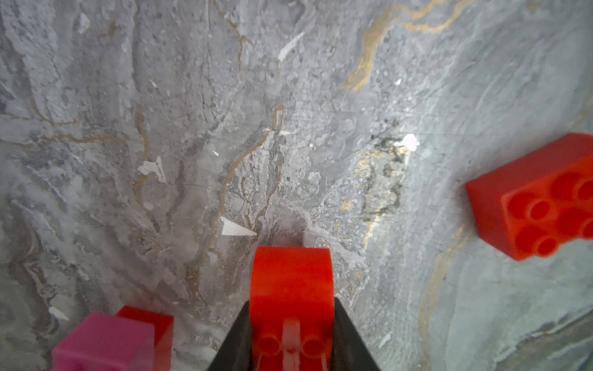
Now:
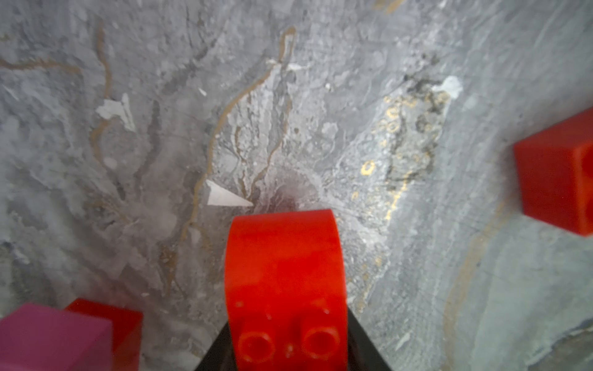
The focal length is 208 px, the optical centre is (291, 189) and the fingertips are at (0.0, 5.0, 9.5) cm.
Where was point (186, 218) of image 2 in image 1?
[205, 245]
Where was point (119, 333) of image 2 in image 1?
[158, 333]
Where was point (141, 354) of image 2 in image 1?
[173, 349]
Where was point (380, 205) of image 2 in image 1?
[358, 233]
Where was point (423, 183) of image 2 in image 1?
[392, 215]
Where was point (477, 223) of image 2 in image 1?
[441, 246]
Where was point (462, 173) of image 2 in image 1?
[424, 207]
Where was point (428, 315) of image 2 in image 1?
[405, 319]
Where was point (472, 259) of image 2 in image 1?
[438, 274]
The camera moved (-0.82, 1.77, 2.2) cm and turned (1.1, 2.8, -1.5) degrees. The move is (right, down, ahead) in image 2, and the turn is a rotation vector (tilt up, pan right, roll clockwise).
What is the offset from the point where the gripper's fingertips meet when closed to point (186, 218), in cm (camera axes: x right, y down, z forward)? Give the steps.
Same point in image 1: (205, 245)
Lens distortion: small, but non-square pixels can throw off triangulation
Depth by eye ≈ 8.7 cm
Right of the camera = (x - centre x) * depth / focal length = (186 - 291) * 8.7 / 208 = -4.4 cm
Down from the camera = (y - centre y) * depth / focal length = (218 - 189) * 8.7 / 208 = 1.2 cm
From the fingertips = (right, down, depth) - fingertips = (-4.4, 1.2, 8.7) - (0.0, 5.0, 9.5) = (-4.4, -3.8, -0.8) cm
Between the fingers? no
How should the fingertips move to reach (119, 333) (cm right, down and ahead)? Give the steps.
Same point in image 1: (158, 333)
Lens distortion: small
With the camera's turn undone = (158, 333) rotated by (-1.1, -2.8, 1.5) degrees = (137, 340)
Parallax in x = 137 - 119 = 18 px
Pixels from centre = 137 - 291 = -154 px
Depth = (focal length * move right - pixels from centre * move ahead) / parallax = (208 * (-0.82) - (-154) * 2.2) / 18 = (-170.56 - (-338.8)) / 18 = 168.24 / 18 = 9.3 cm
Right of the camera ≈ -7.7 cm
Down from the camera ≈ 6.1 cm
From the fingertips = (right, down, depth) - fingertips = (-7.7, 6.1, 9.3) - (0.0, 5.0, 9.5) = (-7.7, 1.1, -0.2) cm
Between the fingers? no
